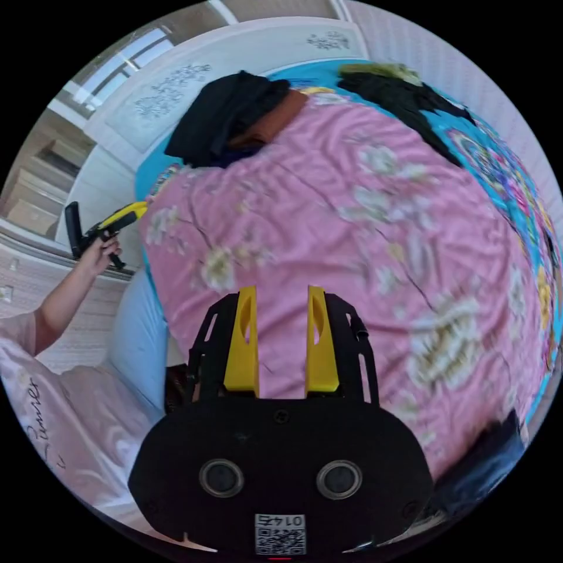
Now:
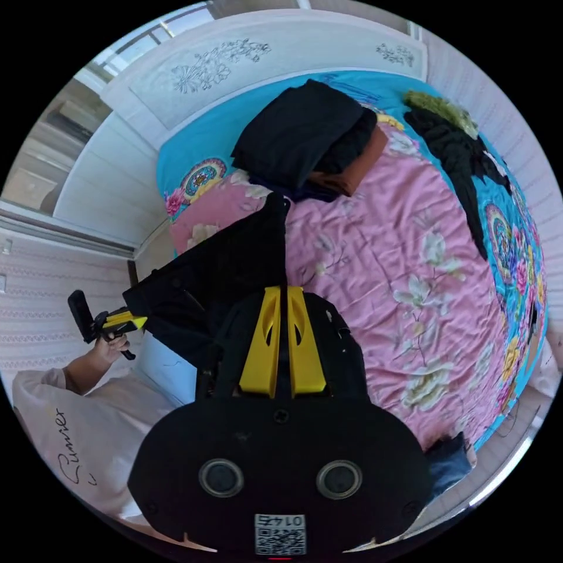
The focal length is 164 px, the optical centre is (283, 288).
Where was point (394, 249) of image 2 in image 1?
[325, 169]
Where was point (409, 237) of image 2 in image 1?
[342, 155]
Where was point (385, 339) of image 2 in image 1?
[343, 270]
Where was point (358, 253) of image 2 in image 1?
[282, 183]
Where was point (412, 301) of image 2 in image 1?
[370, 215]
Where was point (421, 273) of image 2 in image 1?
[372, 184]
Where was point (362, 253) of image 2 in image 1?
[285, 181]
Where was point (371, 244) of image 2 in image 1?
[294, 170]
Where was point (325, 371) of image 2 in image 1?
on the gripper
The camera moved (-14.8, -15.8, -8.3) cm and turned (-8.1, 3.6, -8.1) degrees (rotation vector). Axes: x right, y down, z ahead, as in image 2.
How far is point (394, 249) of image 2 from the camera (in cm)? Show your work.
Same point in image 1: (325, 169)
Lens distortion: too large to triangulate
Depth by eye ≈ 31.1 cm
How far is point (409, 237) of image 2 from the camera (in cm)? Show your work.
Same point in image 1: (342, 155)
Lens distortion: too large to triangulate
Depth by eye ≈ 30.2 cm
